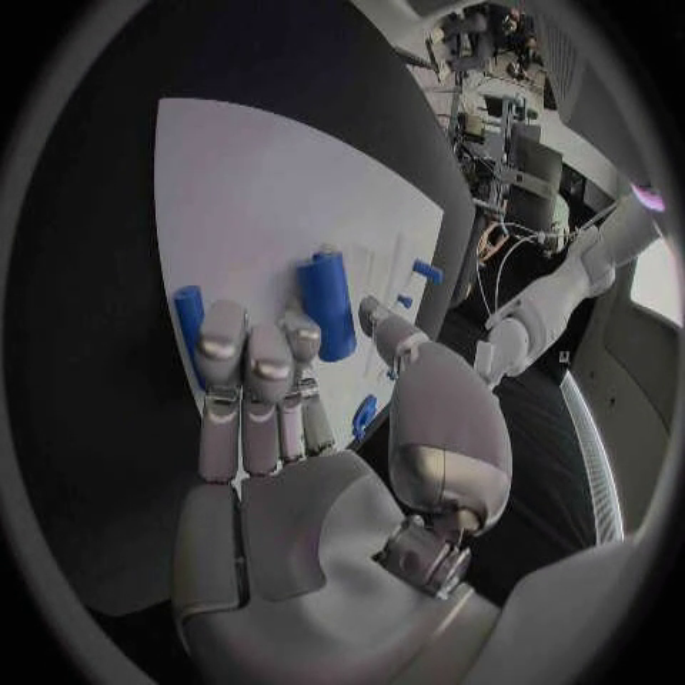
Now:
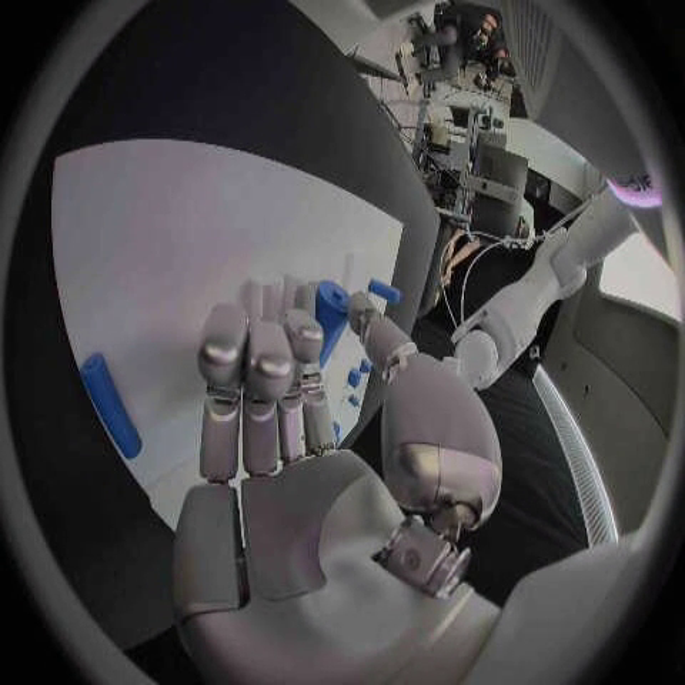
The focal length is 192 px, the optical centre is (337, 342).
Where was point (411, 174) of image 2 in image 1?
[450, 162]
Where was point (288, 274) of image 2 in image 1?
[347, 242]
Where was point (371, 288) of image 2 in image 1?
[416, 268]
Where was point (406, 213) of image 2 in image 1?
[444, 199]
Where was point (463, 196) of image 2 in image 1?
[497, 187]
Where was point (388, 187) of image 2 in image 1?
[430, 173]
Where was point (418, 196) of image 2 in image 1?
[456, 183]
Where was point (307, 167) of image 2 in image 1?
[365, 149]
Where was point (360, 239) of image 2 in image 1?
[406, 219]
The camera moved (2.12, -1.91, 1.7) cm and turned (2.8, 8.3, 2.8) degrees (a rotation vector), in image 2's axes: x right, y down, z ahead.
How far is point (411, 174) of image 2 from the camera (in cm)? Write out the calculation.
Match in image 1: (450, 162)
Lens distortion: too large to triangulate
Depth: about 27.4 cm
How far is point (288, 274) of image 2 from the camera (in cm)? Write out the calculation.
Match in image 1: (347, 242)
Lens distortion: too large to triangulate
Depth: about 14.8 cm
